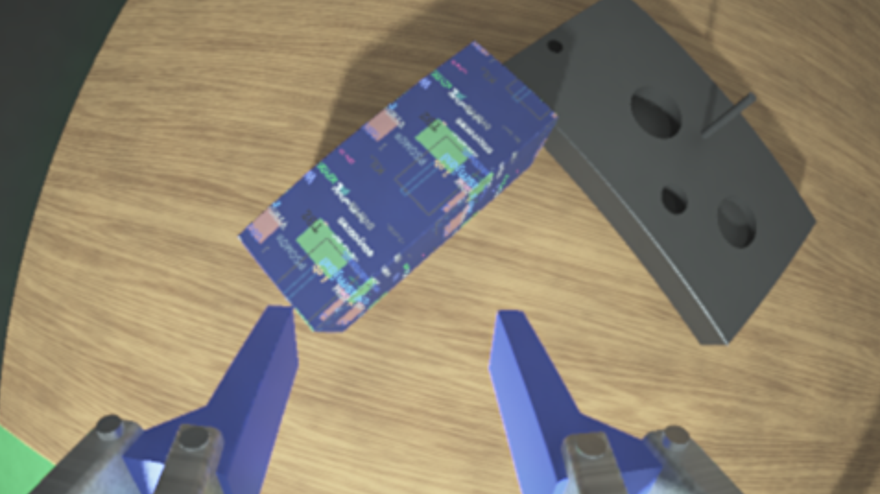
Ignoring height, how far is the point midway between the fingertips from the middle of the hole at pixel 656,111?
roughly 200 millimetres

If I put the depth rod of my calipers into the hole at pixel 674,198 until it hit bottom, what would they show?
roughly 15 millimetres

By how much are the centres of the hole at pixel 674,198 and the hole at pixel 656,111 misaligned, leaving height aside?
roughly 57 millimetres

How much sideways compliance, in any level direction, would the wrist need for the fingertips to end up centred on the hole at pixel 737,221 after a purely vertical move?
roughly 210 millimetres

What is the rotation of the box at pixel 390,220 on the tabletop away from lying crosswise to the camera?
roughly 42 deg

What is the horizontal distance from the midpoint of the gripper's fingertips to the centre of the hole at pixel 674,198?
roughly 170 millimetres

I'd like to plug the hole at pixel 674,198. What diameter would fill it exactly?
roughly 19 millimetres

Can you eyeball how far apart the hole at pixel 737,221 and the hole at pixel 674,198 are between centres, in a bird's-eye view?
roughly 49 millimetres

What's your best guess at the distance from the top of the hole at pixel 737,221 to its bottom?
roughly 9 millimetres

